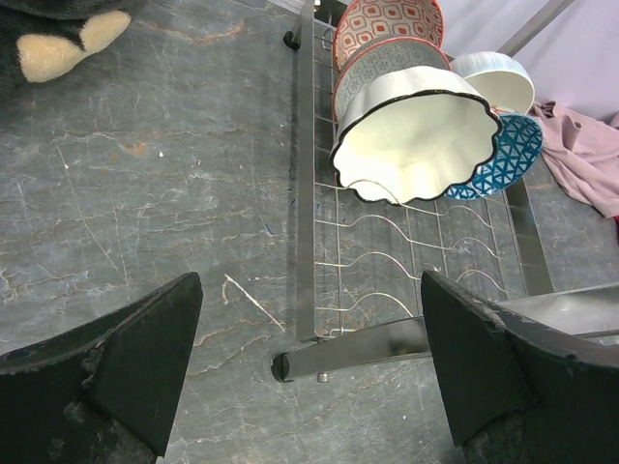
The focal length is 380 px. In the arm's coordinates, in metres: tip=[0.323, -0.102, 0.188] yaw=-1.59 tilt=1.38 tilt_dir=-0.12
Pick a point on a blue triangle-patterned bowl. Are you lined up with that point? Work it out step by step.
Blue triangle-patterned bowl: pixel (518, 140)
Where the gripper would land if lowered straight down: (208, 350)
Offset right in the picture ≈ 0.278 m
Offset up in the picture ≈ 0.217 m
Picture right, in the arm's axes = (cos(yaw), sin(yaw)) = (cos(-1.59), sin(-1.59)) = (-0.019, -1.000)
Picture up, in the arm's axes = (-sin(yaw), cos(yaw)) = (1.000, -0.019)
Move = offset right × picture right + offset up × picture up = 0.278 × (-0.019, -1.000) + 0.217 × (1.000, -0.019) = (0.212, -0.282) m
Target = tip + move = (0.323, -0.102) + (0.212, -0.282) = (0.535, -0.384) m
Length of the move = √(0.212² + (-0.282)²) = 0.353 m
Lined up (within 0.02 m)? 0.353 ≥ 0.02, so no
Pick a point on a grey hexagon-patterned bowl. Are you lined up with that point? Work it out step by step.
Grey hexagon-patterned bowl: pixel (388, 53)
Where the gripper would land if lowered straight down: (208, 350)
Offset right in the picture ≈ 0.099 m
Offset up in the picture ≈ 0.241 m
Picture right, in the arm's axes = (cos(yaw), sin(yaw)) = (cos(-1.59), sin(-1.59)) = (-0.019, -1.000)
Picture up, in the arm's axes = (-sin(yaw), cos(yaw)) = (1.000, -0.019)
Move = offset right × picture right + offset up × picture up = 0.099 × (-0.019, -1.000) + 0.241 × (1.000, -0.019) = (0.239, -0.104) m
Target = tip + move = (0.323, -0.102) + (0.239, -0.104) = (0.562, -0.206) m
Length of the move = √(0.239² + (-0.104)²) = 0.261 m
Lined up (within 0.02 m)? 0.261 ≥ 0.02, so no
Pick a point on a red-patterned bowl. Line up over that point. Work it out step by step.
Red-patterned bowl: pixel (366, 19)
Where the gripper would land if lowered straight down: (208, 350)
Offset right in the picture ≈ 0.111 m
Offset up in the picture ≈ 0.349 m
Picture right, in the arm's axes = (cos(yaw), sin(yaw)) = (cos(-1.59), sin(-1.59)) = (-0.019, -1.000)
Picture up, in the arm's axes = (-sin(yaw), cos(yaw)) = (1.000, -0.019)
Move = offset right × picture right + offset up × picture up = 0.111 × (-0.019, -1.000) + 0.349 × (1.000, -0.019) = (0.347, -0.118) m
Target = tip + move = (0.323, -0.102) + (0.347, -0.118) = (0.670, -0.220) m
Length of the move = √(0.347² + (-0.118)²) = 0.367 m
Lined up to begin with (within 0.02 m)? 0.367 ≥ 0.02, so no
